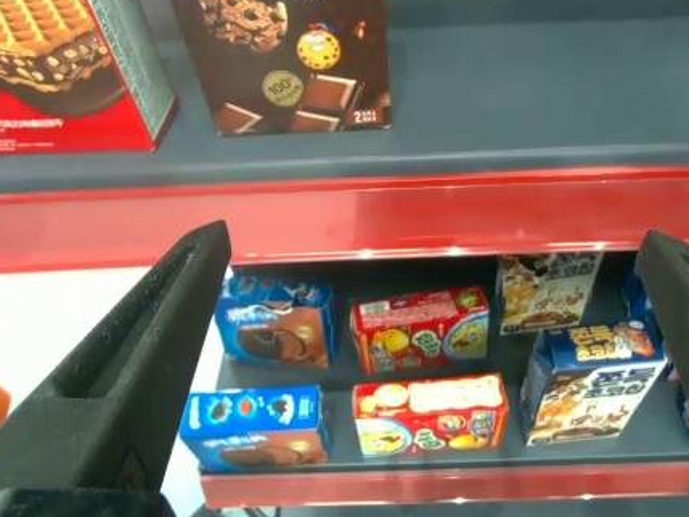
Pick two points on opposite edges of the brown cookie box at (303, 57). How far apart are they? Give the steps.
Actual size ~ 8.6 cm
Edge pixels: (191, 57), (387, 57)
Size in pixels = 387 - 191 = 196 px
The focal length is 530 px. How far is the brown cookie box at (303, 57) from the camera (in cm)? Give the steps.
Distance from the camera = focal length * actual size / size in pixels = 530 * 8.6 / 196 = 23.3 cm
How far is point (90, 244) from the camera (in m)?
0.250
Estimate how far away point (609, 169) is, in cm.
24.0
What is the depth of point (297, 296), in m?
0.542
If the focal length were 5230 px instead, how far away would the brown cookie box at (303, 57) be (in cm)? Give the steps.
Distance from the camera = focal length * actual size / size in pixels = 5230 * 8.6 / 196 = 229.5 cm
